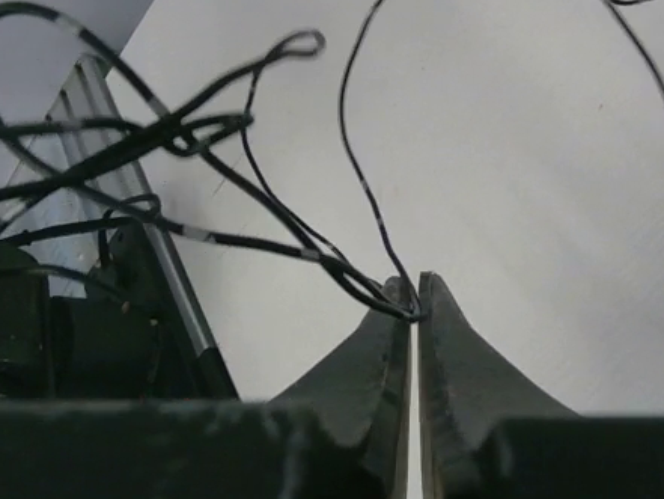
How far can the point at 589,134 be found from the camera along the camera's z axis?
0.25 m

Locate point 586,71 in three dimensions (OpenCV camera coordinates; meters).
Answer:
(0.106, -0.075, 0.256)

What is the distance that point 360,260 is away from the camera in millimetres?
329

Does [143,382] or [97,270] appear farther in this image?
[97,270]

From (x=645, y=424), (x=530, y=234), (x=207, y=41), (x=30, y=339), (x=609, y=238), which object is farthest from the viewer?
(x=207, y=41)

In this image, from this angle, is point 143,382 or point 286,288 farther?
point 143,382

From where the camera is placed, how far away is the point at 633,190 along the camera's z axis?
0.23m

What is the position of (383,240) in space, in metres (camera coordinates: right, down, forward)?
(0.025, -0.005, 0.320)

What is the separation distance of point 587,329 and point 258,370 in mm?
191

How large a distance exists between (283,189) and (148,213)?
13.2cm

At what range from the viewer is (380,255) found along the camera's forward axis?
319mm

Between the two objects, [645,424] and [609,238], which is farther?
[609,238]

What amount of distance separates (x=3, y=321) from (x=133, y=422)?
35.1 centimetres

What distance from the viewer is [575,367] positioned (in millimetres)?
241

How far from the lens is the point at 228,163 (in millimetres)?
424

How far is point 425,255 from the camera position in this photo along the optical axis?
30.0cm

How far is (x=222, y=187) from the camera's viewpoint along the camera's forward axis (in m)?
0.42

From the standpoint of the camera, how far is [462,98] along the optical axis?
30.0 centimetres

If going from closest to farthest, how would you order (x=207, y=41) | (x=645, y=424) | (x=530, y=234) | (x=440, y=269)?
(x=645, y=424) < (x=530, y=234) < (x=440, y=269) < (x=207, y=41)

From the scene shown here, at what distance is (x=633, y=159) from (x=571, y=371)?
0.09 m

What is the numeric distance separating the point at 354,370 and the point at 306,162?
288 millimetres

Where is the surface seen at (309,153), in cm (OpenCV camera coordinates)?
(-1.3, -5.6, 37.1)

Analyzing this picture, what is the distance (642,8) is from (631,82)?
0.104 ft
